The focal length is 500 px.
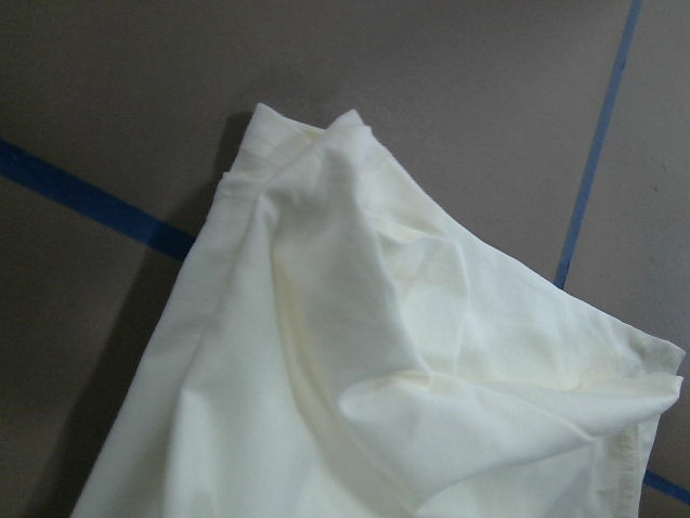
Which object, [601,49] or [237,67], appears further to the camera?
[601,49]

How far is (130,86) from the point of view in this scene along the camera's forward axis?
166 mm

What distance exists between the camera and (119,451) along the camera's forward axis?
156 millimetres

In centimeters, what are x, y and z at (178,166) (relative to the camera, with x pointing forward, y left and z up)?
(17.4, 5.7, 3.2)

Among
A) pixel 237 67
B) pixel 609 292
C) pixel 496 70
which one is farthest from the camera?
pixel 609 292

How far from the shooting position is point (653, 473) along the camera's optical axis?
1.096 ft

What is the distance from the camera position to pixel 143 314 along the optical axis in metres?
0.17

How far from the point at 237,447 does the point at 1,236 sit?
9.7 centimetres

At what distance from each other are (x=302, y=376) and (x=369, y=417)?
1.09 inches

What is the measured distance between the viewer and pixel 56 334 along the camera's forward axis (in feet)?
0.50

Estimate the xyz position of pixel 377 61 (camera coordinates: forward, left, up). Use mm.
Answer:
(220, -14, 86)

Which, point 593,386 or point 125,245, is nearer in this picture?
point 125,245

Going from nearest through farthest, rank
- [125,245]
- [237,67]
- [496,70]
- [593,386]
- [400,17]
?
[125,245], [237,67], [400,17], [496,70], [593,386]

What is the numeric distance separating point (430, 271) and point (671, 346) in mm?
217

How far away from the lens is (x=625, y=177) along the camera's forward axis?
0.32 meters

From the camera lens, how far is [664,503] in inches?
13.47

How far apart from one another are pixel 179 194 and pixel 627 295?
284 mm

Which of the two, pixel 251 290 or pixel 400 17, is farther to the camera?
pixel 400 17

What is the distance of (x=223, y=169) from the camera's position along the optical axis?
0.18 metres

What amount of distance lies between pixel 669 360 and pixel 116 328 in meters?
0.34

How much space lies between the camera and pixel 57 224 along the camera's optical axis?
0.15 meters

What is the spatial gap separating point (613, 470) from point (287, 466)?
221 millimetres

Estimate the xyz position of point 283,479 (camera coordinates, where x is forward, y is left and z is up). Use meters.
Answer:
(0.178, 0.022, -0.078)
